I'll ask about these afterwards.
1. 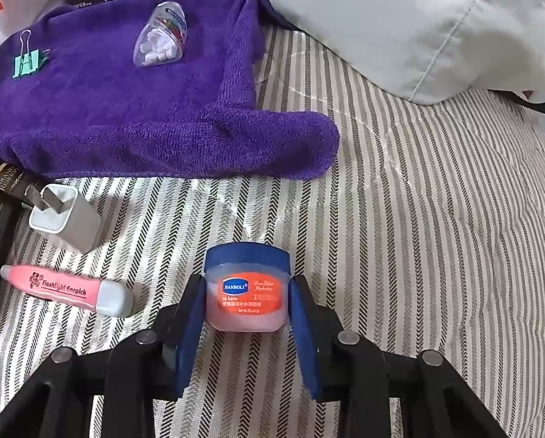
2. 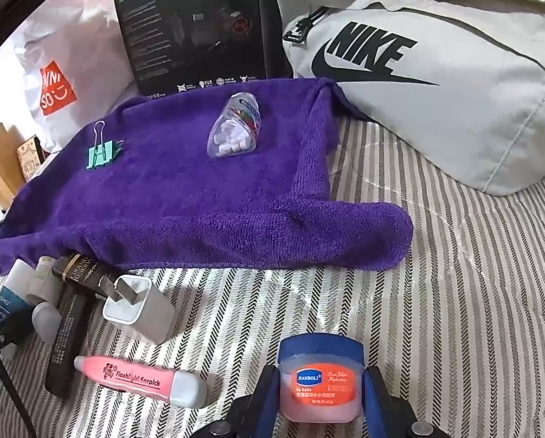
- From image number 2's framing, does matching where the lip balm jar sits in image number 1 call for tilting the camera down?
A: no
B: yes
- B
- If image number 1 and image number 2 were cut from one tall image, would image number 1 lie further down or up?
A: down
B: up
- A
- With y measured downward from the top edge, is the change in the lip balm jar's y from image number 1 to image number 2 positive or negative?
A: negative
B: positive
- B
